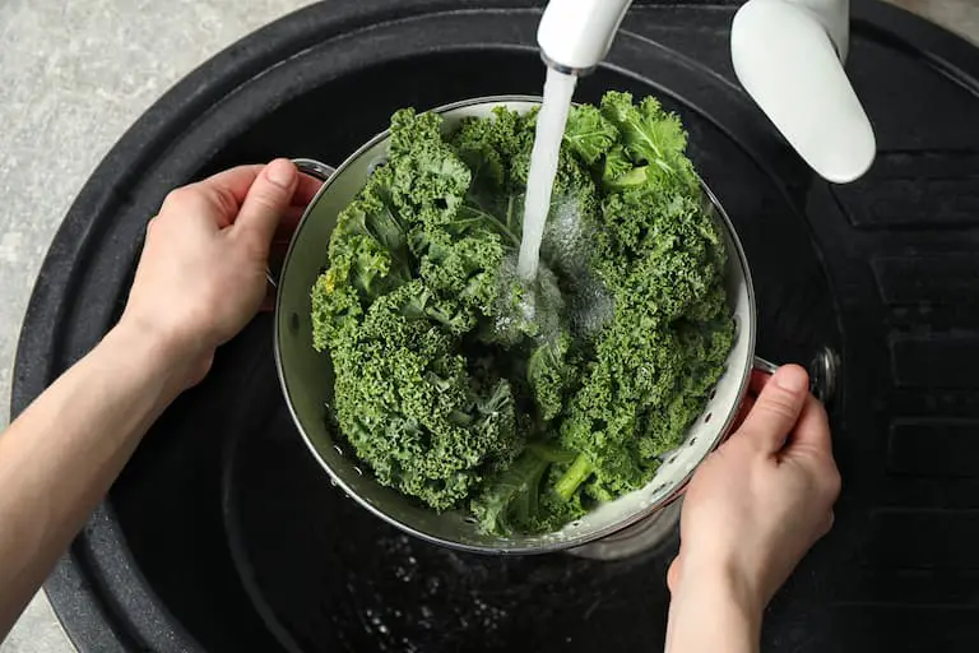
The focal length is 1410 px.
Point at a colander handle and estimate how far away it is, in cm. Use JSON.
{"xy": [314, 174], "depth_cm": 75.1}
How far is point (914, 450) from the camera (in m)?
0.756
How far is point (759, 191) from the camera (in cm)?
78.9
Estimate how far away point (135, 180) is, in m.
0.769
